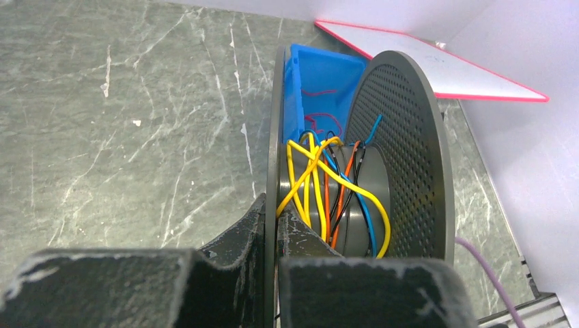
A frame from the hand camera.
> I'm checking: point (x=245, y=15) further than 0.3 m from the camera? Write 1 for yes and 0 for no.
1
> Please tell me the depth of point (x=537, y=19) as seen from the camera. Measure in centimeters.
66.6 cm
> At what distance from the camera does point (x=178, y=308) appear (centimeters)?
3.2 cm
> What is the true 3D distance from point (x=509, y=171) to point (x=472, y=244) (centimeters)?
24.4 cm
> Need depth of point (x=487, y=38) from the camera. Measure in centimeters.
76.9 cm
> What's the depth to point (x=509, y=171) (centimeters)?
73.7 cm
